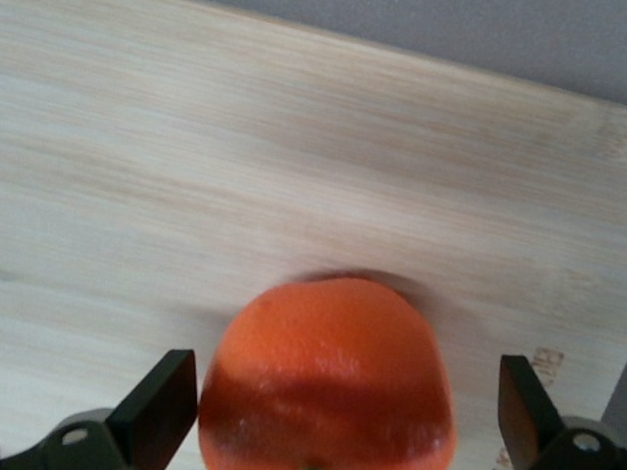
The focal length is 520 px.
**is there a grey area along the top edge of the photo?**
yes, there's a grey surface in the upper right part of the photo.

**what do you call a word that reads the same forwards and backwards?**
it's called a palindrome.

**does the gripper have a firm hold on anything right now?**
no, its jaws are open

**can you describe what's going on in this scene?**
a round, shiny orange fruit sits on a pale wooden board with a visible grain. two black gripper fingers come in from the bottom corners, one on each side of the fruit, and a shadow falls across its lower part.

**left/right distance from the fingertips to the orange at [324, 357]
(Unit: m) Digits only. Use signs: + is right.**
-0.004

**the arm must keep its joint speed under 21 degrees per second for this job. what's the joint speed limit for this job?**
21 degrees per second

